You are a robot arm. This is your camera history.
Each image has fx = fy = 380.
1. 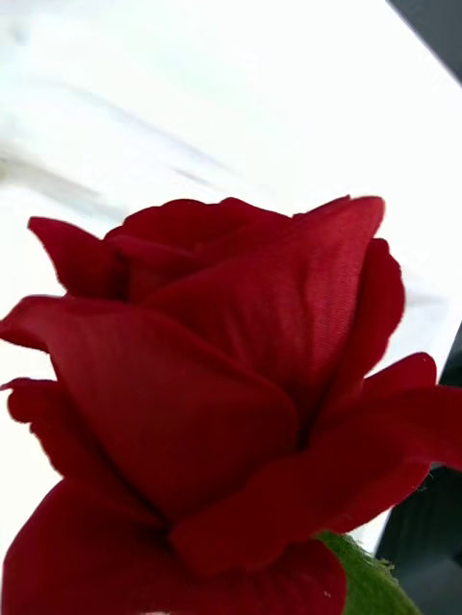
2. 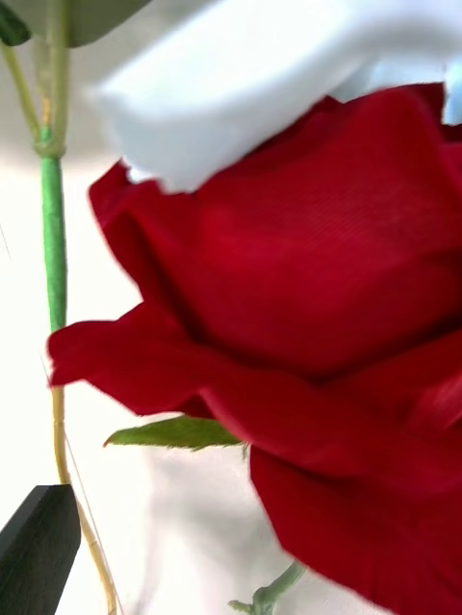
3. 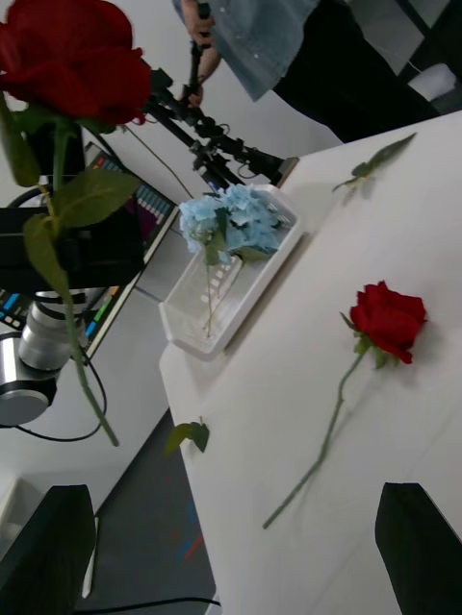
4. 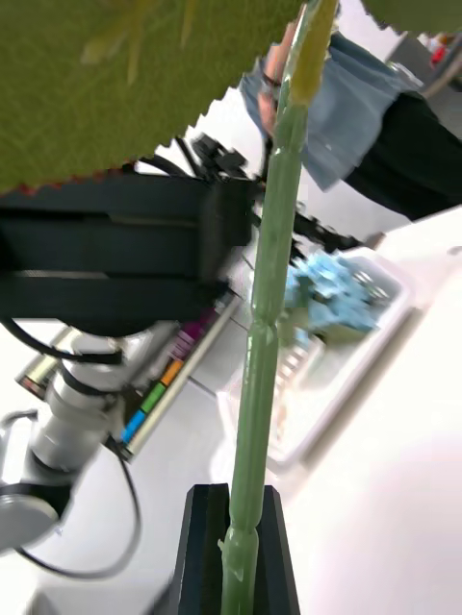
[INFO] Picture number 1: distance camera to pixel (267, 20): 25 cm
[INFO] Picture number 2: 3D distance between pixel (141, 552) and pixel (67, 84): 16 cm
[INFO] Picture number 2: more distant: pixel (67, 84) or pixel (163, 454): Pixel (163, 454)
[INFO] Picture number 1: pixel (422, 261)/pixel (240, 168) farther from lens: Pixel (422, 261)
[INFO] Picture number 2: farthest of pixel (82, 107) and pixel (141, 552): Pixel (141, 552)
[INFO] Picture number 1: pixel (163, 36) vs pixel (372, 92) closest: Pixel (163, 36)
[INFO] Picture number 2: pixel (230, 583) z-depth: 13 cm
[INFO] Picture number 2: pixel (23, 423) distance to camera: 14 cm
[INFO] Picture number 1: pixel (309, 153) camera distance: 28 cm
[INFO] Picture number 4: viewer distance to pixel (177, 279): 17 cm
